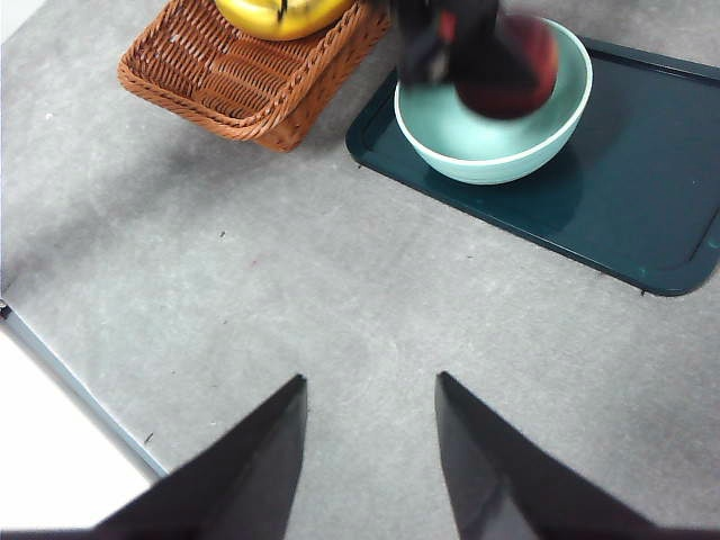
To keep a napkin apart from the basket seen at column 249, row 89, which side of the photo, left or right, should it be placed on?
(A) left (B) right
(B) right

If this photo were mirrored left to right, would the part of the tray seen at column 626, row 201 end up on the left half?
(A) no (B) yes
(B) yes

